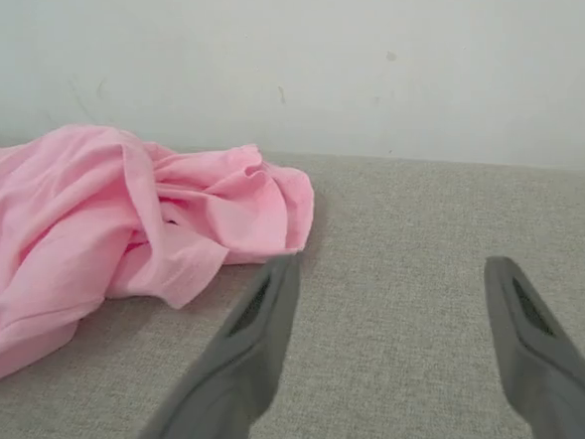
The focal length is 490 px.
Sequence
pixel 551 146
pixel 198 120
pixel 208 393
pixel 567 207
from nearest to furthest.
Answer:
1. pixel 208 393
2. pixel 567 207
3. pixel 551 146
4. pixel 198 120

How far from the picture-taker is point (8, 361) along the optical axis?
24.7cm

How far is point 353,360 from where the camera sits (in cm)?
22.9

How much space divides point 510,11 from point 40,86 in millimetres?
562

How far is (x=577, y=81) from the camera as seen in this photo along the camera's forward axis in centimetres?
43.6

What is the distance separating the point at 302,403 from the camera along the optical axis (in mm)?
213

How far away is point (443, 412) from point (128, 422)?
0.434ft

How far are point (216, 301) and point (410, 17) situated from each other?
0.34 meters

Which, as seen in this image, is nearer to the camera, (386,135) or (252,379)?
(252,379)

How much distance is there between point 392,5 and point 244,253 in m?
0.32

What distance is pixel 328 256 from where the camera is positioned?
29.4cm

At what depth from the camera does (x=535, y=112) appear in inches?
18.37

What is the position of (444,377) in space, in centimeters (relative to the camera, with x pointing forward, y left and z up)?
(21.1, -6.8, -7.2)

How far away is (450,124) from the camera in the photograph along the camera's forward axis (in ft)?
1.67

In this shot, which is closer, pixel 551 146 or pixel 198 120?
pixel 551 146

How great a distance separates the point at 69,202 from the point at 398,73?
0.35 m

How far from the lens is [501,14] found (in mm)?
434

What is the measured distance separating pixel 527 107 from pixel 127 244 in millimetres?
395

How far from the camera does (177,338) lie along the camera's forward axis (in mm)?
255

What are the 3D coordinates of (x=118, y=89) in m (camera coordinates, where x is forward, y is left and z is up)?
(0.642, 0.200, 0.153)

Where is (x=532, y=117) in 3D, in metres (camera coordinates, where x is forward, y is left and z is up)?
(0.470, -0.244, 0.106)

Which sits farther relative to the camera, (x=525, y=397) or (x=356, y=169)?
(x=356, y=169)

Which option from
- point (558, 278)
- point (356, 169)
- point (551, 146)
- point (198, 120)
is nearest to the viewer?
point (558, 278)
